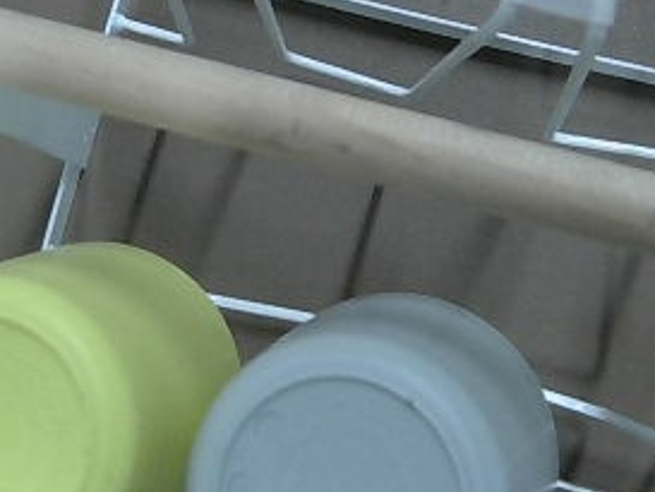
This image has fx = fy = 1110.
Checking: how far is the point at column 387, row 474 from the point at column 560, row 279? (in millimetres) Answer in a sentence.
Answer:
The point at column 387, row 474 and the point at column 560, row 279 sit about 171 mm from each other.
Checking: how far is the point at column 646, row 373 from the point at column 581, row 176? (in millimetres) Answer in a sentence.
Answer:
The point at column 646, row 373 and the point at column 581, row 176 sit about 186 mm from each other.
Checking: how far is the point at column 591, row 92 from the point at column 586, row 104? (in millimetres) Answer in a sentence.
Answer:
The point at column 591, row 92 and the point at column 586, row 104 sit about 4 mm from each other.
